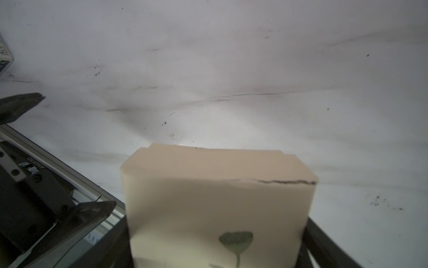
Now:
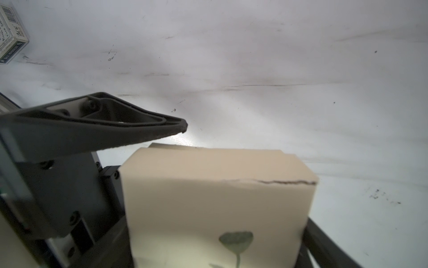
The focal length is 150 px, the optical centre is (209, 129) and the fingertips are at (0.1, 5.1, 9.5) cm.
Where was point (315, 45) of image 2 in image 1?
[306, 51]
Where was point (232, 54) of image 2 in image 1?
[220, 64]
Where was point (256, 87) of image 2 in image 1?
[247, 96]
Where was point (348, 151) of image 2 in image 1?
[345, 158]
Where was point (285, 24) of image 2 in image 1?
[273, 31]
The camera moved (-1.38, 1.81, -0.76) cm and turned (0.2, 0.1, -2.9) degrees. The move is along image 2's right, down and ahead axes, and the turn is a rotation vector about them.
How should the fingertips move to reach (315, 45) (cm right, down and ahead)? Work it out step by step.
Same point in image 1: (306, 51)
Lens distortion: small, but non-square pixels can throw off triangulation
Estimated depth ≈ 19.9 cm
Right of the camera ≈ 14.2 cm
Down from the camera ≈ -10.3 cm
From the fingertips = (right, down, depth) - fingertips = (14.2, -10.3, 19.9) - (0.1, 5.1, 9.5) = (14.1, -15.4, 10.4) cm
Would closing now pinch that exact spot? no
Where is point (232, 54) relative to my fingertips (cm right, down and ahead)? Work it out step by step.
Same point in image 1: (220, 64)
Lens distortion: small, but non-square pixels can throw off triangulation
Estimated depth ≈ 22.1 cm
Right of the camera ≈ 3.5 cm
Down from the camera ≈ -10.3 cm
From the fingertips = (right, down, depth) - fingertips = (3.5, -10.3, 22.1) - (0.1, 5.1, 9.5) = (3.4, -15.4, 12.6) cm
Would closing now pinch that exact spot? no
